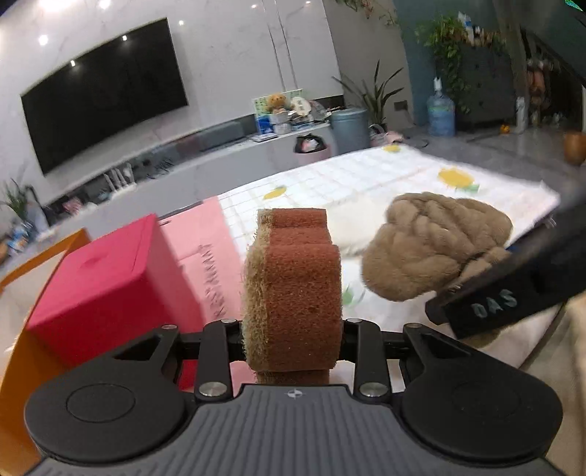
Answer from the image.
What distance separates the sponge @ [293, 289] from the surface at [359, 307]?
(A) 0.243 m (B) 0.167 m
B
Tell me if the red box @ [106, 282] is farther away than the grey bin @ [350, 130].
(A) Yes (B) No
B
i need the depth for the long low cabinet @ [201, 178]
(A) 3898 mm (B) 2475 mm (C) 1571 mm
C
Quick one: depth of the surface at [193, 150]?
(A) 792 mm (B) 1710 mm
B
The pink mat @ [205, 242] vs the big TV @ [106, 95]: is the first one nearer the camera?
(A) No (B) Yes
B
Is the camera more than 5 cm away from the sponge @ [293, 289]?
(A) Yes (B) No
A
